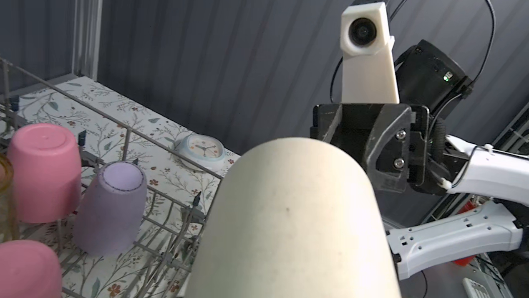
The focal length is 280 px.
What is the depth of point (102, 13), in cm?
68.4
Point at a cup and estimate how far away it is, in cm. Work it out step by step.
Pixel: (42, 150)
Edge pixels: (38, 123), (54, 221)
Apparent size = sqrt((54 - 38)**2 + (221 - 123)**2) = 99 px
Actual size ~ 12.0 cm
Distance from the camera = focal length * actual size / apparent size = 280 * 12.0 / 99 = 33.9 cm
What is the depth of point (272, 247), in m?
0.075
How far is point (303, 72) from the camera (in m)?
0.669
